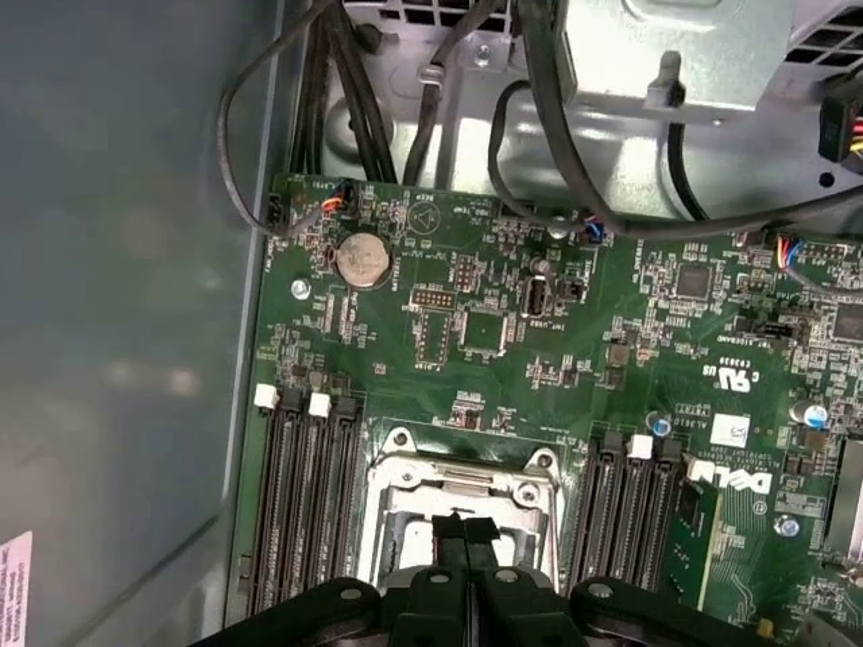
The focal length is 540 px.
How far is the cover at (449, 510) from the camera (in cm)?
20.8
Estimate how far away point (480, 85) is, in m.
0.212
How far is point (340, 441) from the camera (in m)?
0.208
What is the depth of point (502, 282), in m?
0.202
